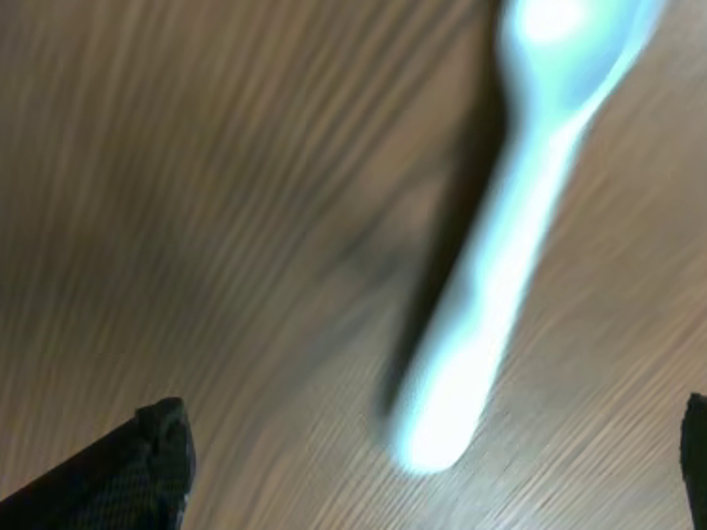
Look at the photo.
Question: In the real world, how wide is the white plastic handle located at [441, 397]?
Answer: Approximately 1.7 cm

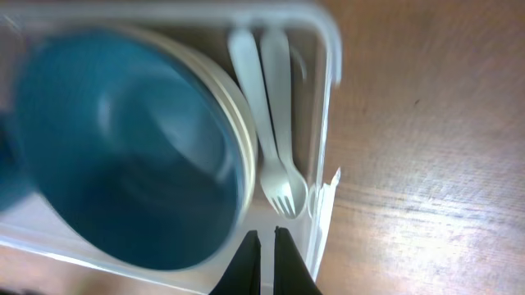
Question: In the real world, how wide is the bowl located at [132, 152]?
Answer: Approximately 16.6 cm

